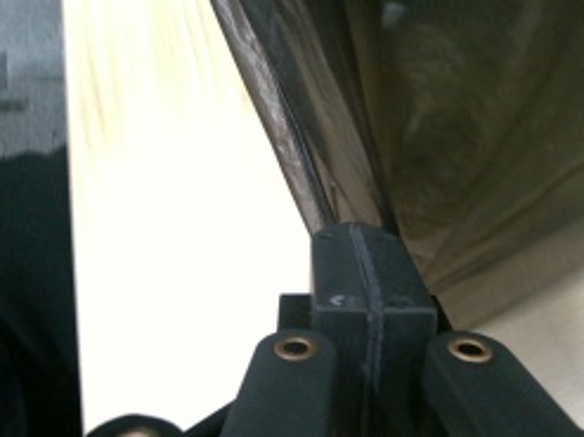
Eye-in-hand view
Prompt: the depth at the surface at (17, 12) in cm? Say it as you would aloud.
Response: One hundred forty-five centimetres.

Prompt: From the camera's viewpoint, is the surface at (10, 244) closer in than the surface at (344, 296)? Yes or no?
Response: No.

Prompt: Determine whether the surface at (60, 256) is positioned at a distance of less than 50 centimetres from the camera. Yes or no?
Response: Yes.

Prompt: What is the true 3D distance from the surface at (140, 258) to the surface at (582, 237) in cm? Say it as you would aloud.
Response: Thirteen centimetres.

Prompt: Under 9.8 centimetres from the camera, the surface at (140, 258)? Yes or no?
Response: No.

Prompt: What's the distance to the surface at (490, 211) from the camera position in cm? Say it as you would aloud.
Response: Fifteen centimetres.

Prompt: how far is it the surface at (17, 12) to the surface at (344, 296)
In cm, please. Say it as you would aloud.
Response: One hundred sixty-eight centimetres.

